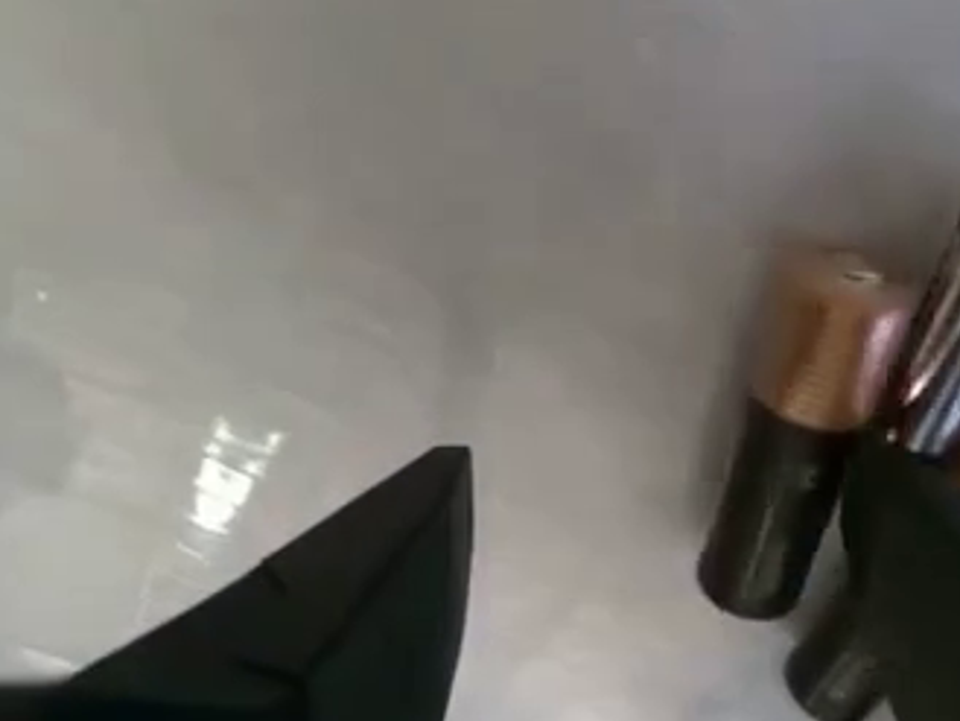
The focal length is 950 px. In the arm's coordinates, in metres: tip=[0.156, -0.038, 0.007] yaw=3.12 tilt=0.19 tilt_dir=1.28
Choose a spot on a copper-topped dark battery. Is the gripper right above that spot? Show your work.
Copper-topped dark battery: at (774, 483)
Spot straight below the gripper: (667, 412)
Offset right in the image ~ 0.012 m
Offset up in the image ~ -0.002 m
Image right, in the arm's axes = (cos(yaw), sin(yaw)) = (cos(3.12), sin(3.12)) = (-1.000, 0.022)
Image up, in the arm's axes = (-sin(yaw), cos(yaw)) = (-0.022, -1.000)
Move = offset right * image right + offset up * image up = 0.012 * (-1.000, 0.022) + (-0.002) * (-0.022, -1.000) = (-0.012, 0.002) m
New position = tip + move = (0.156, -0.038) + (-0.012, 0.002) = (0.144, -0.036) m
Length of the move = sqrt((-0.012)**2 + 0.002**2) = 0.012 m
Lined up (within 0.02 m)? 0.012 < 0.02, so yes
